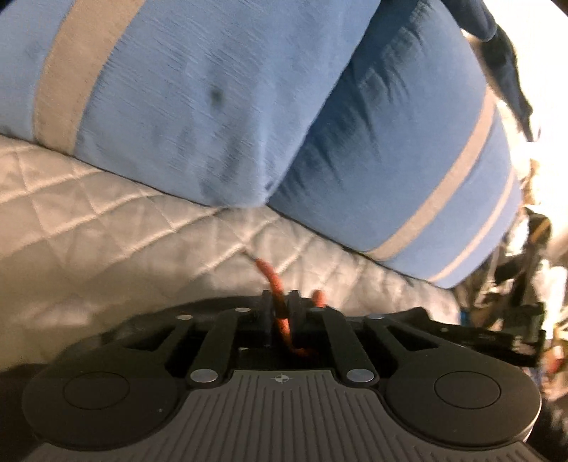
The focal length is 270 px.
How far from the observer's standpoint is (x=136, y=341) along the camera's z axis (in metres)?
0.072

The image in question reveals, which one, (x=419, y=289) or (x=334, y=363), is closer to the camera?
(x=334, y=363)

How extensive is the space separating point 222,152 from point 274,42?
0.092 metres

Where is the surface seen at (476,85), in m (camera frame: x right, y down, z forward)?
(0.251, -0.195, 0.226)

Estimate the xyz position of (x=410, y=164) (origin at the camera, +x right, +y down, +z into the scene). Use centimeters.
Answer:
(14.3, -8.1, 25.9)

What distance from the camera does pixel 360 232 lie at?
31.7 cm

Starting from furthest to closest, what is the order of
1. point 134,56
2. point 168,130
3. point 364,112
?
1. point 364,112
2. point 168,130
3. point 134,56

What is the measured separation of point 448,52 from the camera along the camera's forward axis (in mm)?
190

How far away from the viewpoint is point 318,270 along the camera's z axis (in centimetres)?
28.1

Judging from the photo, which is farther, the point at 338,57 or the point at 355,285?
the point at 355,285

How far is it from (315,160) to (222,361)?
0.713 feet

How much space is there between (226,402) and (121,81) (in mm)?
180

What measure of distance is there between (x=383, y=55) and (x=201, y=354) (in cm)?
26.4

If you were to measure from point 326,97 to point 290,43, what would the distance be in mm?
70

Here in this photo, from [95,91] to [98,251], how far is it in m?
0.108

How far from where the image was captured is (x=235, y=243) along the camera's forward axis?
223mm

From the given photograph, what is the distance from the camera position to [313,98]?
0.654 ft

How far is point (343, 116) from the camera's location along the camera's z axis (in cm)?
22.1

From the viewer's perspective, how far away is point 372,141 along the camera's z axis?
0.773ft

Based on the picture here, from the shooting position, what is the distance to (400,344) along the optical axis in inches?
2.74

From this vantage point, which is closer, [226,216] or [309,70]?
[309,70]

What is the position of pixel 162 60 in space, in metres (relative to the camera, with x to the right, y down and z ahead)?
(-0.074, -0.111, 0.126)

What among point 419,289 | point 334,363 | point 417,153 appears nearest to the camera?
point 334,363
